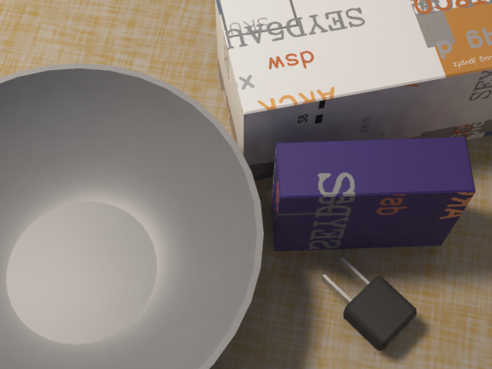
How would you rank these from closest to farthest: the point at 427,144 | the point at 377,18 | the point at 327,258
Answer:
1. the point at 427,144
2. the point at 377,18
3. the point at 327,258

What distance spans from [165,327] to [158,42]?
0.561 feet

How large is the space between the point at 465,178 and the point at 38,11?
0.27 meters

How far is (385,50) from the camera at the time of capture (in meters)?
0.36

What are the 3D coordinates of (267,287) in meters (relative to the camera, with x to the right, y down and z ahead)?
(0.011, 0.051, 0.387)

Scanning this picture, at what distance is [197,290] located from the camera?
1.217 ft

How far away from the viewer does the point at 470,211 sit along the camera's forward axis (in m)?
0.41

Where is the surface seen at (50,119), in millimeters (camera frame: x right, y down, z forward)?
(-99, -33, 394)

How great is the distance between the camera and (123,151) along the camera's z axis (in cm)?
40.0

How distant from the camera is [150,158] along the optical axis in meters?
0.40

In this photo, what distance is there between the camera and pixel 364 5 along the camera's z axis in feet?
1.22

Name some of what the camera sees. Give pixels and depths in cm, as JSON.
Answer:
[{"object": "box", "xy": [369, 193], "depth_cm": 33.6}]

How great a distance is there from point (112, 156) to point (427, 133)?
16.4cm

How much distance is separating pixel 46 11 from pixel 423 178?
25.0cm

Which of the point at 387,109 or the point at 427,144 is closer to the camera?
the point at 427,144

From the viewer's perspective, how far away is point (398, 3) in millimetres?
373

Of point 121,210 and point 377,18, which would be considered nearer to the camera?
point 377,18

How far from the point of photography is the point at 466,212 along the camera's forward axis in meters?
0.41
